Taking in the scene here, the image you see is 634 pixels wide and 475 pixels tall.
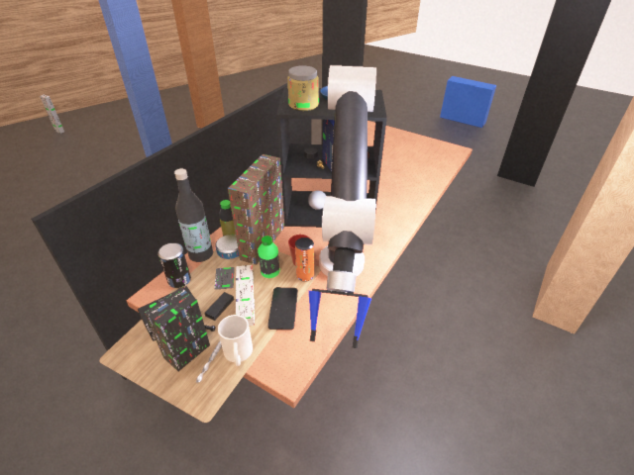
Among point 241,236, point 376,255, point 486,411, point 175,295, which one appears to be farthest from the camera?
point 486,411

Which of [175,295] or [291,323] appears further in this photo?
[291,323]

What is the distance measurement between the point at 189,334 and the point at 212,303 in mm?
193

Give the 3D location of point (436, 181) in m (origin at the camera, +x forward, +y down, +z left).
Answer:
(1.635, -0.222, -0.474)

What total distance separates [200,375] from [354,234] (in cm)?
49.4

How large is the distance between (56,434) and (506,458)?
5.430 ft

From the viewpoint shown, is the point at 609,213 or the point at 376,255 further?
the point at 609,213

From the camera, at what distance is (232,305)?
115.8cm

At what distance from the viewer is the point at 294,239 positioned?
49.72 inches

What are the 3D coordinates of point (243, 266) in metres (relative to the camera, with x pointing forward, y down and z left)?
(1.220, 0.086, 0.217)

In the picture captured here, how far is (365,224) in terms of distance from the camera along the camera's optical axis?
899 millimetres

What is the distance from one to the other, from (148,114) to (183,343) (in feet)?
5.366

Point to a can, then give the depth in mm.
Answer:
[174, 265], 1146 mm

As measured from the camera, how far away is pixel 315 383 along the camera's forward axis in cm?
171.3

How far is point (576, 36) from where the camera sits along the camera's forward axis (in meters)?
2.226

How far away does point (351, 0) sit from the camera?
2.461 meters

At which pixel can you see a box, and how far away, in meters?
(178, 328), 0.935 meters

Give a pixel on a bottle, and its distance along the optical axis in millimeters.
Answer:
(268, 257), 1181 millimeters

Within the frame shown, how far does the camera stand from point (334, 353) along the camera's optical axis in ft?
5.971

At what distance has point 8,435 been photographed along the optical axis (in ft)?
5.120
